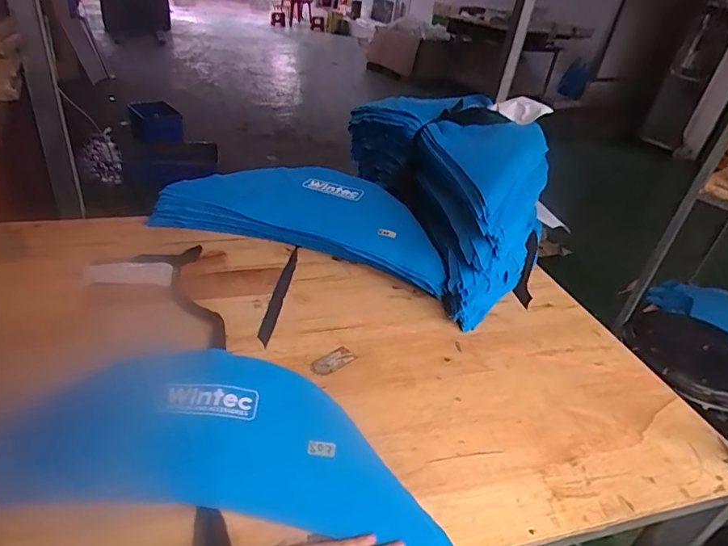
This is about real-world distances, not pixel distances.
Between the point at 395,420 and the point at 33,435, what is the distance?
0.462 m

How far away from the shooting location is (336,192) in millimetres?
1027

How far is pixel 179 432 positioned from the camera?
603 mm

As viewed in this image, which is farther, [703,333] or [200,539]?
[703,333]

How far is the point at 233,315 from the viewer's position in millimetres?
782

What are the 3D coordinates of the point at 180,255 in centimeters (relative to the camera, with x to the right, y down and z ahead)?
(-35.9, -3.4, 90.8)

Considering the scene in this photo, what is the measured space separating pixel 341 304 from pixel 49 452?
1.573 ft

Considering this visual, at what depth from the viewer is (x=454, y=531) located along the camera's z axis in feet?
1.780

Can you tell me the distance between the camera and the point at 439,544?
0.537m

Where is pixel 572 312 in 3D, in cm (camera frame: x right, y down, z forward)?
(38.3, 7.2, 92.3)

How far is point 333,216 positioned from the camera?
1008 millimetres

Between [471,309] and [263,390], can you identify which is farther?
[471,309]

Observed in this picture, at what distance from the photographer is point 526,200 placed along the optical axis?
2.720ft

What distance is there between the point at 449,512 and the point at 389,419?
13.7 centimetres

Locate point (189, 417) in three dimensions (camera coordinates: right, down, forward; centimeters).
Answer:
(-22.7, 18.8, 60.4)

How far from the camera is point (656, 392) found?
77.4cm

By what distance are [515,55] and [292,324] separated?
72.5cm

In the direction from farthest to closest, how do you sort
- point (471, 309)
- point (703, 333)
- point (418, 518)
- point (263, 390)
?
point (703, 333)
point (471, 309)
point (263, 390)
point (418, 518)

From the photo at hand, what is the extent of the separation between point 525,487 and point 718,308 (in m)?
1.845

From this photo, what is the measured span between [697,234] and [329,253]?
6.746ft

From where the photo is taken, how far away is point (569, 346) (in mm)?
839

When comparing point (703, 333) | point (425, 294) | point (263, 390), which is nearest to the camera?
point (263, 390)

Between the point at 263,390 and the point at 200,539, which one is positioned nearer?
the point at 200,539
